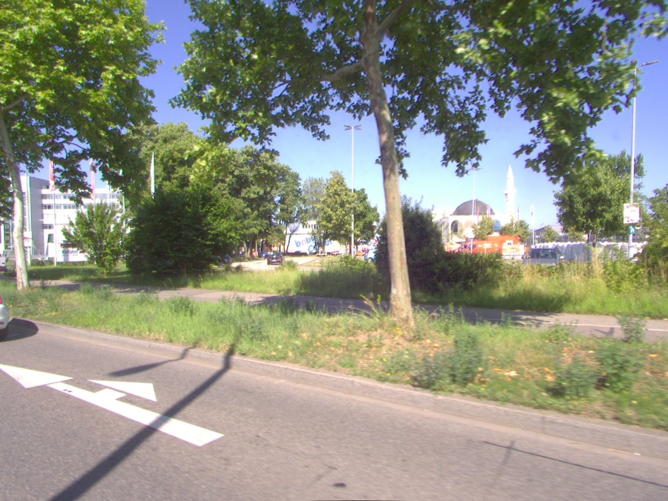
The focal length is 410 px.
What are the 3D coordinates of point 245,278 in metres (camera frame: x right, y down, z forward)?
(-3.89, 1.20, 18.26)

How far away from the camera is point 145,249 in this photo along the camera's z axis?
2385cm

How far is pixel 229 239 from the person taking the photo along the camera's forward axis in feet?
73.7

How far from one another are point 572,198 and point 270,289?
956 inches

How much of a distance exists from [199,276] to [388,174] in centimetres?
1755

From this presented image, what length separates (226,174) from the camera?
321 inches

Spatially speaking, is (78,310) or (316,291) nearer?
(78,310)

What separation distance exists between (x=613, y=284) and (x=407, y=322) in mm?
8007

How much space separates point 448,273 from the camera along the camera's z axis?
13.5 m

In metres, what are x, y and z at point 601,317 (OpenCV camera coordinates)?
(6.40, 1.55, 9.45)

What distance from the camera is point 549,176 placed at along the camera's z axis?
660 cm

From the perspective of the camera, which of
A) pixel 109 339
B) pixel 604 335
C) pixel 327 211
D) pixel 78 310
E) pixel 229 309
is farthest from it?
pixel 327 211

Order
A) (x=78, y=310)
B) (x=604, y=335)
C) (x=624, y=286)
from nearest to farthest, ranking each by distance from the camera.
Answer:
(x=604, y=335)
(x=78, y=310)
(x=624, y=286)

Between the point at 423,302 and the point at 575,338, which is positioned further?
the point at 423,302

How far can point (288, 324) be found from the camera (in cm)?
769

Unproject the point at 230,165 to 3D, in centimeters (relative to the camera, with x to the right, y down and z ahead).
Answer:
(-197, -156, 802)

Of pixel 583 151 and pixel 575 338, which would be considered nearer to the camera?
pixel 583 151

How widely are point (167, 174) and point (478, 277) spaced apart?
5937 centimetres

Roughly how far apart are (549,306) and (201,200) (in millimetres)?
17244

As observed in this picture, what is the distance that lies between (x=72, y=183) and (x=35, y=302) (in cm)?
814

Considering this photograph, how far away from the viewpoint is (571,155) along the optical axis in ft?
21.4

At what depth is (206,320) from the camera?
7.77 metres

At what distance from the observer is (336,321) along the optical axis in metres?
7.78
